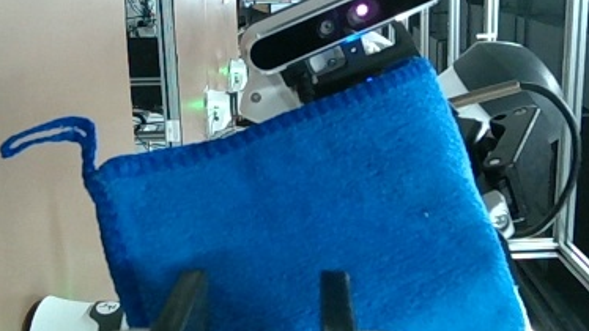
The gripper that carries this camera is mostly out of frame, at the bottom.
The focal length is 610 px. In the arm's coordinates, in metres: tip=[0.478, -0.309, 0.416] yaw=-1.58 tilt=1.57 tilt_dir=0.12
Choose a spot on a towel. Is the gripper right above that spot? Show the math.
Towel: pixel (353, 182)
Going straight down, the gripper lands: left of the picture
Offset right in the picture ≈ -0.036 m (measured in the arm's xy plane; from this camera angle, the point appears right of the landing spot)
Offset up in the picture ≈ 0.022 m
Picture right, in the arm's axes = (cos(yaw), sin(yaw)) = (cos(-1.58), sin(-1.58)) = (-0.009, -1.000)
Picture up, in the arm's axes = (-sin(yaw), cos(yaw)) = (1.000, -0.009)
Move = offset right × picture right + offset up × picture up = -0.036 × (-0.009, -1.000) + 0.022 × (1.000, -0.009) = (0.022, 0.036) m
New position = tip + move = (0.478, -0.309) + (0.022, 0.036) = (0.500, -0.273) m
Distance to move = √(0.022² + 0.036²) = 0.042 m
Lined up (within 0.02 m)? 0.042 ≥ 0.02, so no
